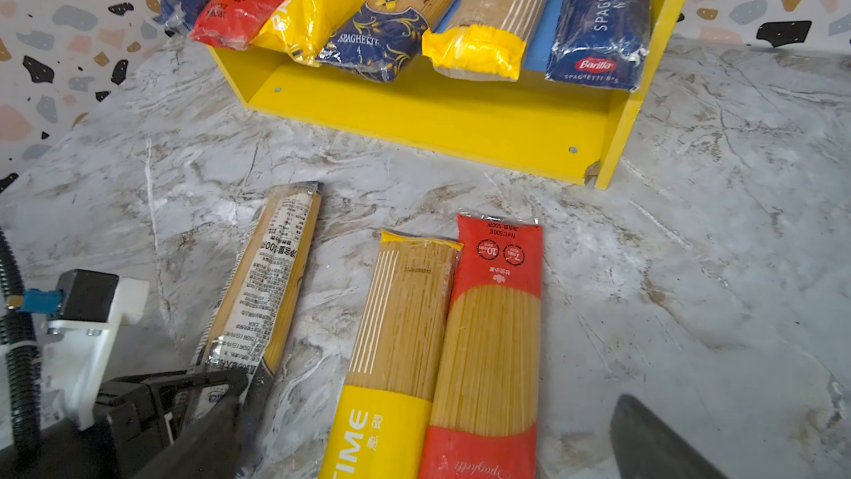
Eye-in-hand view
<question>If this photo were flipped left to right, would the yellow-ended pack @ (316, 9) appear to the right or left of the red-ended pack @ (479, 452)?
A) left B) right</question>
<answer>B)</answer>
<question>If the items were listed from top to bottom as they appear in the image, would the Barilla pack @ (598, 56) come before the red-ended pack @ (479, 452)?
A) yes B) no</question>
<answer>A)</answer>
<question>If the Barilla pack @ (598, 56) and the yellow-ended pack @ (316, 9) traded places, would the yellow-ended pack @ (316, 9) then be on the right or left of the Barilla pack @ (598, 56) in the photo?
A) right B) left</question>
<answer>A)</answer>
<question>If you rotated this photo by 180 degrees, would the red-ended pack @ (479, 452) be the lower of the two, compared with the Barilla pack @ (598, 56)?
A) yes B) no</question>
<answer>B)</answer>
